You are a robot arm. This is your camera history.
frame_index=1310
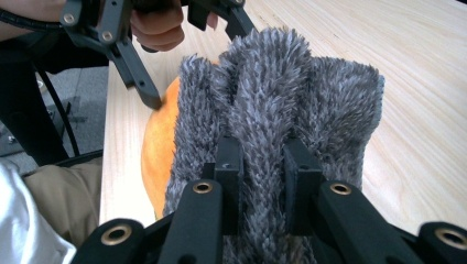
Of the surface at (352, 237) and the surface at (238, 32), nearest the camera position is the surface at (352, 237).
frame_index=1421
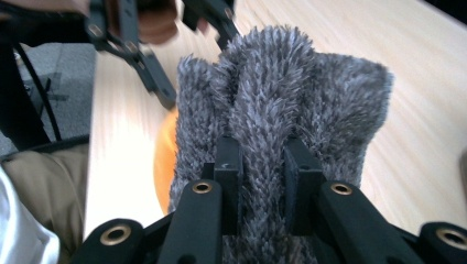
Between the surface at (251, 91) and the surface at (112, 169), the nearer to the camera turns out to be the surface at (251, 91).
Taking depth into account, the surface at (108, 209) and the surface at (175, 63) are 20.8 centimetres apart.
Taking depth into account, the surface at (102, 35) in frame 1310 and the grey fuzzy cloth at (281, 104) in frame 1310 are 11.8 centimetres apart.
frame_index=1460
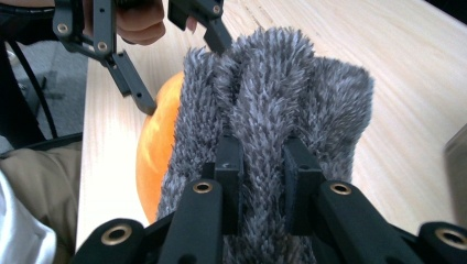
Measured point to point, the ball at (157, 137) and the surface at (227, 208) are 8.1 centimetres apart.
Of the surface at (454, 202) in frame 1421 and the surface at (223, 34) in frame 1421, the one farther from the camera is the surface at (454, 202) in frame 1421.
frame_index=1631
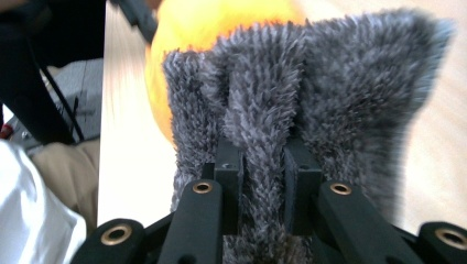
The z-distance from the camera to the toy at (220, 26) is 12.2 centimetres.
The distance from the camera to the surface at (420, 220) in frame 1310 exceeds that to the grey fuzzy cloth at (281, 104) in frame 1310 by 9.9 centimetres.
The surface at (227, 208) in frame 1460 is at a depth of 7.5 centimetres.
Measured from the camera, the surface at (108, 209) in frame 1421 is 20.7 centimetres away.
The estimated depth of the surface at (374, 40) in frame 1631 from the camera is 7.9 centimetres.
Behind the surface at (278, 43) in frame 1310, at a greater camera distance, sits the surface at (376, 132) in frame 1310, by 15.9 centimetres.
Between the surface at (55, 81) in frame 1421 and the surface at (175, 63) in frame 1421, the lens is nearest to the surface at (175, 63) in frame 1421.
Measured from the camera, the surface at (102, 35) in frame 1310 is 14.0 centimetres away.
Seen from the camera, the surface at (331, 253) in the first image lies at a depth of 6.2 centimetres.
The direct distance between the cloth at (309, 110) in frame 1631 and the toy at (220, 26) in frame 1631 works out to 6.7 centimetres.
